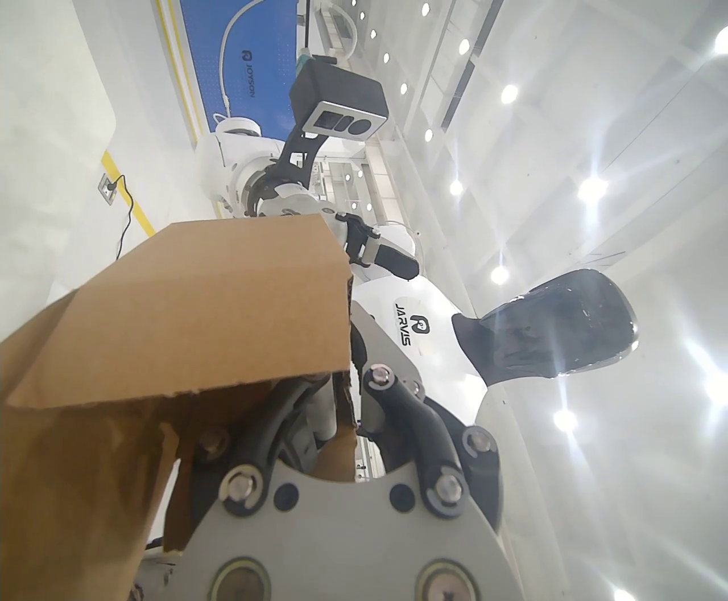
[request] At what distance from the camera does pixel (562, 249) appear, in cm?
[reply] About 354.6 centimeters.
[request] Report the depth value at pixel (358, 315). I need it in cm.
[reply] About 11.7 centimeters.
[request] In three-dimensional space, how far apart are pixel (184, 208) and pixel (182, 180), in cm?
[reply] About 26.6 centimeters.
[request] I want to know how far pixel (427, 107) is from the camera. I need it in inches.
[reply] About 205.8 inches.
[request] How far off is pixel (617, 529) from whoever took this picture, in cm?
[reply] About 280.5 centimeters.
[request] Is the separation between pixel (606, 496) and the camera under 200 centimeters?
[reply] No.
